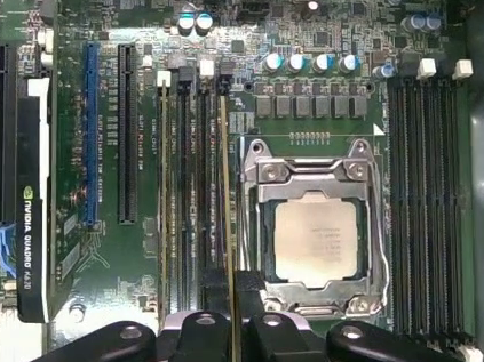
Check whether the CPU socket at (x=310, y=211) measures more than 1 inch from side to side. Reply YES or NO. YES
From where this photo was taken, how far away is the CPU socket at (x=310, y=211)? Give it in inches. Leave out the unit. 9.1
